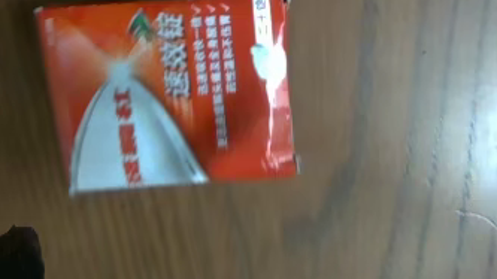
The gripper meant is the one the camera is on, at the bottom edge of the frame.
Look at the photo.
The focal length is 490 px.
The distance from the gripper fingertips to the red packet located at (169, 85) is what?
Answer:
92 mm
